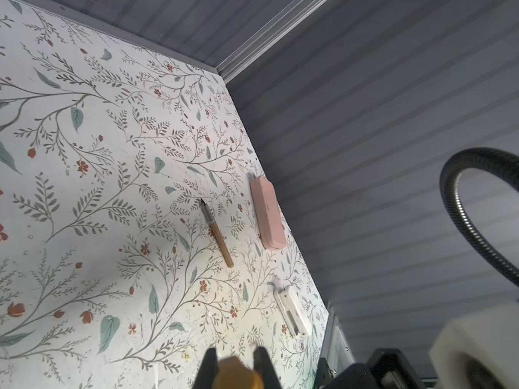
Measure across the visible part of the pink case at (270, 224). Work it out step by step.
Real size ~ 16.6 cm
Edge pixels: (259, 177), (277, 250)
Size in the image = sqrt((277 - 259)**2 + (250 - 177)**2) = 75 px
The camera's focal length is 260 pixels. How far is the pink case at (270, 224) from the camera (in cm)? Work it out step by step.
Distance = focal length * real size / size in the image = 260 * 16.6 / 75 = 57.5 cm
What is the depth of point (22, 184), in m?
0.23
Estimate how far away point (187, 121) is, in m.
0.49
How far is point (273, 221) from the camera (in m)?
0.58
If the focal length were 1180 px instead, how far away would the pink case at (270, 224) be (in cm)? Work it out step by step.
Distance = focal length * real size / size in the image = 1180 * 16.6 / 75 = 261.2 cm
